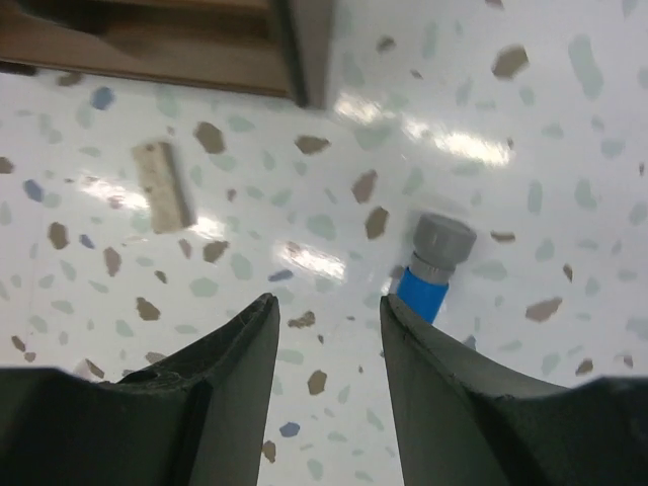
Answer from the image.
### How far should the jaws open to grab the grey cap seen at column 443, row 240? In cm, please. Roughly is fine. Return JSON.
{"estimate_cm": 3}

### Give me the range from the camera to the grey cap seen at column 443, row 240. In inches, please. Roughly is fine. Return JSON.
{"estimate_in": 9}

